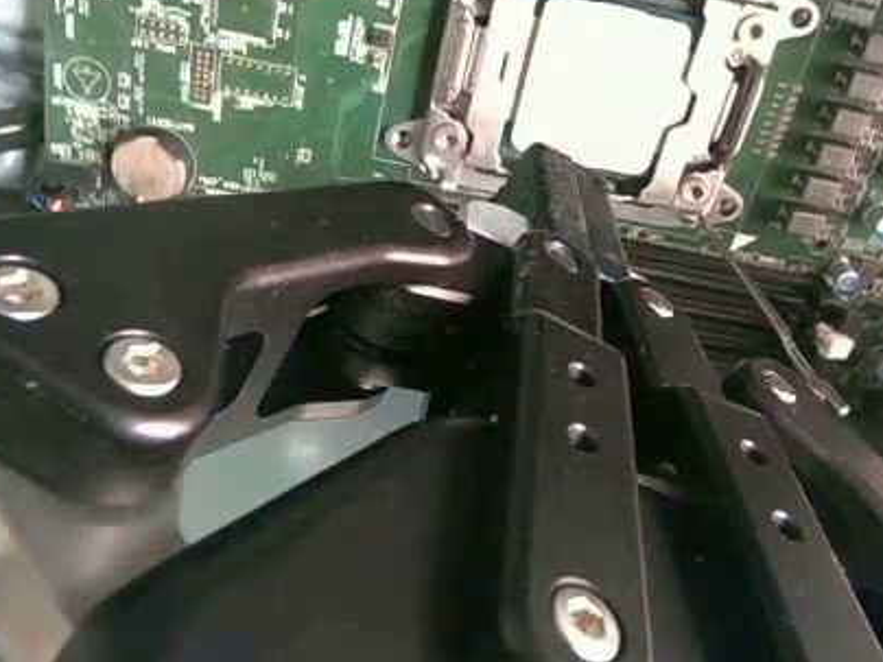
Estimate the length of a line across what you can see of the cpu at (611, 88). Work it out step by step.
Physical size: about 4.5 cm
Endpoints: (525, 64), (687, 109)
Size in pixels = sqrt((687 - 525)^2 + (109 - 64)^2) = 168 px
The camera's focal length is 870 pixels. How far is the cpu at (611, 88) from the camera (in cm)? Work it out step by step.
Depth = focal length * physical size / size in pixels = 870 * 4.5 / 168 = 23.3 cm
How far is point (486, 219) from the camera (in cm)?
13.3
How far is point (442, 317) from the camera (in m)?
0.112
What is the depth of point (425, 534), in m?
0.073
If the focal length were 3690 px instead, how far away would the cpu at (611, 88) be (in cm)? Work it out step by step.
Depth = focal length * physical size / size in pixels = 3690 * 4.5 / 168 = 98.8 cm
